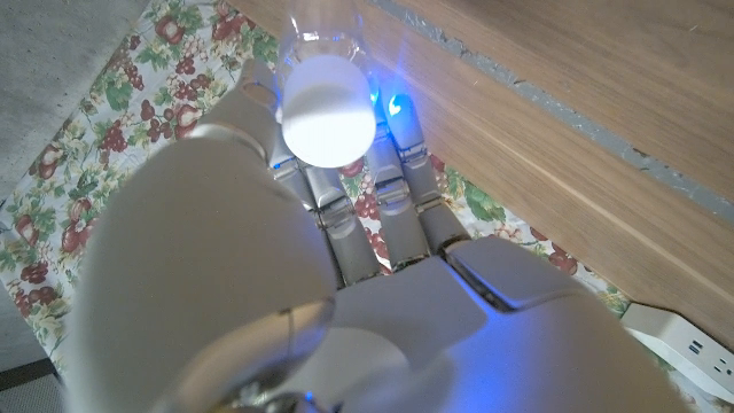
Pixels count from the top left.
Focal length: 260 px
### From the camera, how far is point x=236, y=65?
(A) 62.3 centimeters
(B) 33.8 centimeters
(A) 62.3 centimeters

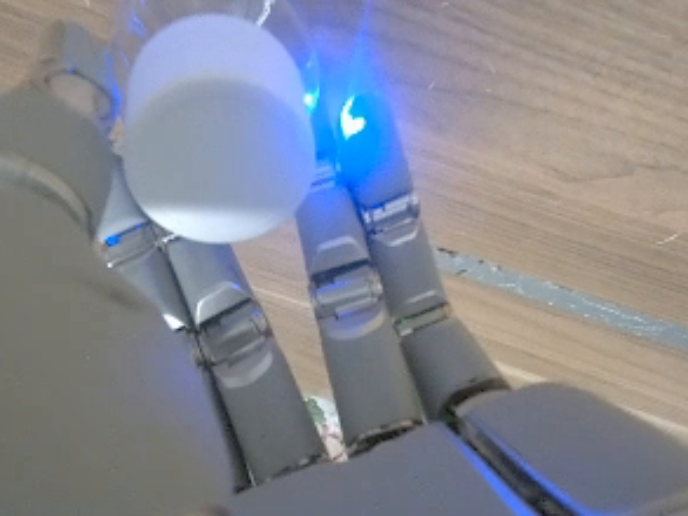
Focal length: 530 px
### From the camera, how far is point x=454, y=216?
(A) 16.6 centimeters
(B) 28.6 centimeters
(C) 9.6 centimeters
(B) 28.6 centimeters

